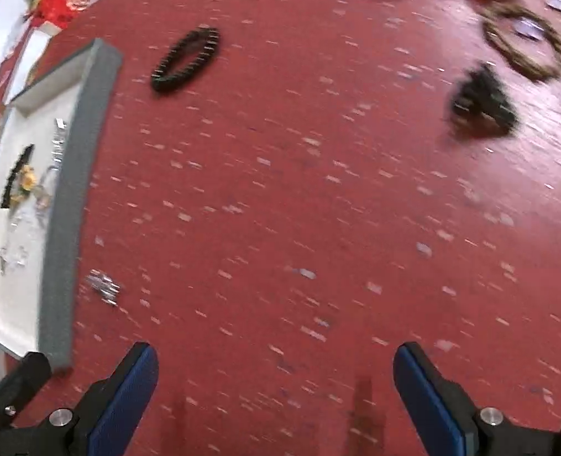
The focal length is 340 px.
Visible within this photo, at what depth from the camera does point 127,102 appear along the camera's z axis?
0.782 ft

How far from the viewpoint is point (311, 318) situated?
0.150 metres

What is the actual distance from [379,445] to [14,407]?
172 mm

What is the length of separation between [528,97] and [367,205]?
104 mm

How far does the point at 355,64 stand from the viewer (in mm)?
167

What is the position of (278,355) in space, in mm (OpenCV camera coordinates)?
(-1, 60, 152)

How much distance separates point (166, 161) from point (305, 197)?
0.098 metres

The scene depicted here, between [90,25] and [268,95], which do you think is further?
[90,25]

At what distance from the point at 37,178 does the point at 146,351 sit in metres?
0.281

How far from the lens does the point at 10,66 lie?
1256mm

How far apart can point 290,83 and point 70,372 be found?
26.0 cm

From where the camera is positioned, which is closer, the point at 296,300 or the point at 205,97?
the point at 296,300

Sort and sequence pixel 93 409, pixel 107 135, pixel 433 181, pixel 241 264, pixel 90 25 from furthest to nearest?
pixel 90 25 → pixel 107 135 → pixel 241 264 → pixel 433 181 → pixel 93 409

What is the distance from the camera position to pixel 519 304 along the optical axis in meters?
0.115

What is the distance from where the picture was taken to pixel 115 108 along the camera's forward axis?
9.62 inches

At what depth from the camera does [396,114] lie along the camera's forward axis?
0.502 feet

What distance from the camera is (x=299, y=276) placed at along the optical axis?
156 millimetres

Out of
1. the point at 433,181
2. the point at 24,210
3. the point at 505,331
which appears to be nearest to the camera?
the point at 505,331

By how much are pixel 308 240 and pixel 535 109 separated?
0.441 feet

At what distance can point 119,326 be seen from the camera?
0.196 meters

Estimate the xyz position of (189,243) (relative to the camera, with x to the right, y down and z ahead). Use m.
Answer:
(-0.050, 0.008, 0.185)

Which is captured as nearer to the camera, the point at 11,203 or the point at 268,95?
the point at 268,95

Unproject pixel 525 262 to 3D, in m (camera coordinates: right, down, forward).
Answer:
(0.105, 0.012, 0.117)
